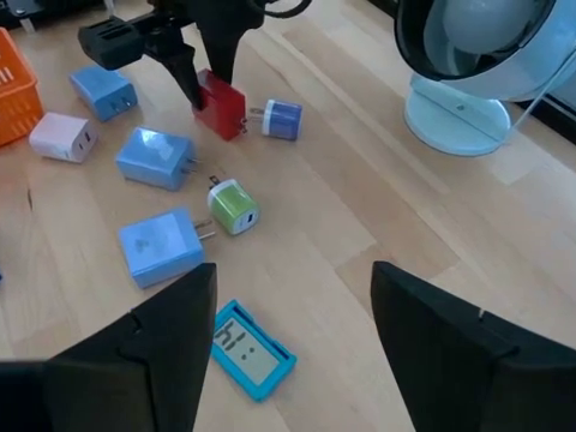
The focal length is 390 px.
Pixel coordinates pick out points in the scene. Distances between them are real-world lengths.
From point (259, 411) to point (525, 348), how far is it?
22.7 cm

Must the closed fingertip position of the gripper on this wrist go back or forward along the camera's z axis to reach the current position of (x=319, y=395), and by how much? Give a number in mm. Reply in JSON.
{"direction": "forward", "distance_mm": 154}

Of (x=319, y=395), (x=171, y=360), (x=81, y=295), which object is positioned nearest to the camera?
(x=171, y=360)

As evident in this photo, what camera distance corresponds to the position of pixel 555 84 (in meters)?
0.337

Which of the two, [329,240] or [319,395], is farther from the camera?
[329,240]

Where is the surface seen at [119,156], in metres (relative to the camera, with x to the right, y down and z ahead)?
(-0.149, -0.052, 0.334)

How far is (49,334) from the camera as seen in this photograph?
0.273 metres

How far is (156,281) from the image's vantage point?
0.294 m

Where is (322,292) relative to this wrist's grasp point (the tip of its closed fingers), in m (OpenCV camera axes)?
(0.023, 0.041, 0.195)

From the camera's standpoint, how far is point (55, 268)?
0.301 m

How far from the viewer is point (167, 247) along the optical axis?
289 mm

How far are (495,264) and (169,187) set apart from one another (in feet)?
0.920

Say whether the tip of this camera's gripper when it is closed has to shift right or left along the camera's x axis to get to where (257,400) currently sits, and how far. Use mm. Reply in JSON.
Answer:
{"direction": "left", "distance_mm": 23}

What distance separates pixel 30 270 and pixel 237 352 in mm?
182

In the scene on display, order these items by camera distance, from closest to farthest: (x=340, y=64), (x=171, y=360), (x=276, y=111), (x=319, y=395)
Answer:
(x=171, y=360), (x=319, y=395), (x=276, y=111), (x=340, y=64)

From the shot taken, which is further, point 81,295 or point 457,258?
point 457,258

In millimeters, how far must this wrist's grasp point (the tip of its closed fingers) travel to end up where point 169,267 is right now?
201

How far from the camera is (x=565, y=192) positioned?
371 mm

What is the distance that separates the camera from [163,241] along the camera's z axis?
0.955 ft

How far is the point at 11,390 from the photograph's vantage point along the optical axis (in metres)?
0.033

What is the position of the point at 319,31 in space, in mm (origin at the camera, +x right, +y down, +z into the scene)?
(40, -235, 498)

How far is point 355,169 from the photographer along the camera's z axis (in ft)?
1.228

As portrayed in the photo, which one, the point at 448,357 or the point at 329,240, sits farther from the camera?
the point at 329,240

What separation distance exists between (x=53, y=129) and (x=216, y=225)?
0.181 m

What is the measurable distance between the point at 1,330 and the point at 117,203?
0.428 feet

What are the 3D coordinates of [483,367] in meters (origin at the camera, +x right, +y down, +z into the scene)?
(0.030, 0.024, 0.063)

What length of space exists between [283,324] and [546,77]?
28.1 centimetres
